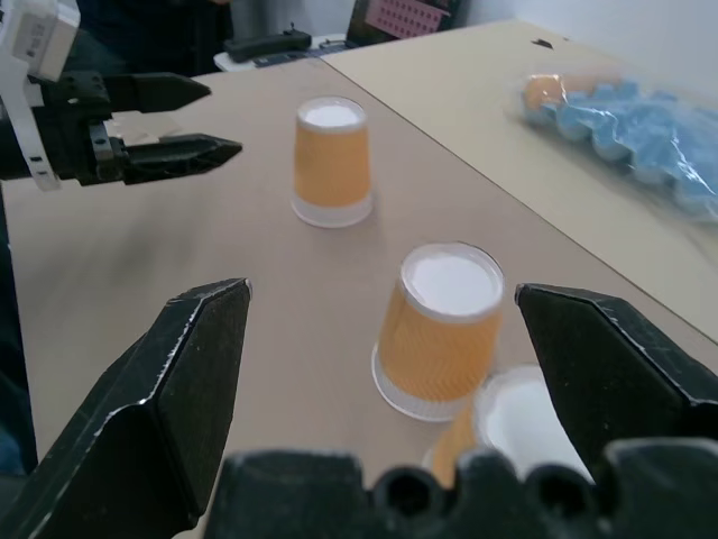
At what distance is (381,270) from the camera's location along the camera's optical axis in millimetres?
343

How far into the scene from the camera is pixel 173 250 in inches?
13.44

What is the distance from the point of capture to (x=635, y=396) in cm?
6.5

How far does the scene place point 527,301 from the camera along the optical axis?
0.098 meters

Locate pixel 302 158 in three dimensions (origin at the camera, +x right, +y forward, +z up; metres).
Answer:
(-0.039, 0.342, 0.083)

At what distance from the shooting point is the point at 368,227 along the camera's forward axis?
0.378 meters

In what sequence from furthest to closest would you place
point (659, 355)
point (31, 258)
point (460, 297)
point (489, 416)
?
point (31, 258), point (460, 297), point (489, 416), point (659, 355)

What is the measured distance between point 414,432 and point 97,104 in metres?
0.261

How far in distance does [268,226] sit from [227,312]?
0.292m

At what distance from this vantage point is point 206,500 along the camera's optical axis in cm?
6.8

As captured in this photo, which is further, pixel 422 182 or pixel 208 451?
pixel 422 182

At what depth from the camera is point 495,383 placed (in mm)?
177

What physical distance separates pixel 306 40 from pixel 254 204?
84.9 cm

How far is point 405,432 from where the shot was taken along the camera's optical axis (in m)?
0.248

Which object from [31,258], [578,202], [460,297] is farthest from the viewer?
[578,202]

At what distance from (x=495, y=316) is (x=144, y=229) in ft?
0.923

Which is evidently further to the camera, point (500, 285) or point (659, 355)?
point (500, 285)

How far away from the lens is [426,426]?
0.252 m

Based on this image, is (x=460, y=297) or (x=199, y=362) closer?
(x=199, y=362)

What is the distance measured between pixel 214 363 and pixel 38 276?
313mm

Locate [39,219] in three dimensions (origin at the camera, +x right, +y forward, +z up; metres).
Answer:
(-0.256, 0.360, 0.038)

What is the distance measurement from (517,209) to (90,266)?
1.178 ft

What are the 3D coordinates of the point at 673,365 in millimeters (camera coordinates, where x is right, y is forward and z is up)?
(46, 63, -14)
